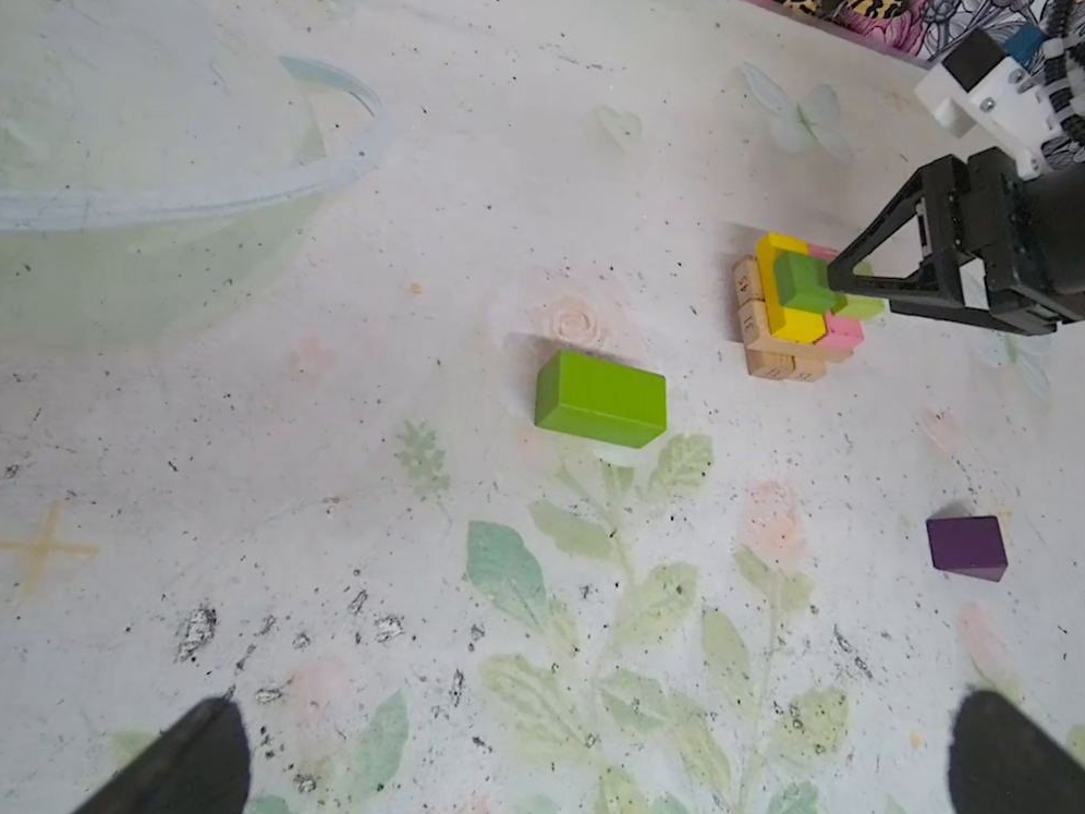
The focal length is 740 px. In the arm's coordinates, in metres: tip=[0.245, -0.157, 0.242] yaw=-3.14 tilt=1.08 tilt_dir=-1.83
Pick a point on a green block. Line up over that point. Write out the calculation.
Green block: pixel (598, 399)
Spot straight below the gripper: (317, 789)
Offset right in the image ≈ 0.096 m
Offset up in the image ≈ 0.154 m
Image right, in the arm's axes = (cos(yaw), sin(yaw)) = (cos(-3.14), sin(-3.14)) = (-1.000, -0.002)
Image up, in the arm's axes = (-sin(yaw), cos(yaw)) = (0.002, -1.000)
Move = offset right × image right + offset up × image up = 0.096 × (-1.000, -0.002) + 0.154 × (0.002, -1.000) = (-0.096, -0.154) m
Target = tip + move = (0.245, -0.157) + (-0.096, -0.154) = (0.149, -0.311) m
Distance to move = √((-0.096)² + (-0.154)²) = 0.181 m
Already lined up (within 0.02 m)? 0.181 ≥ 0.02, so no
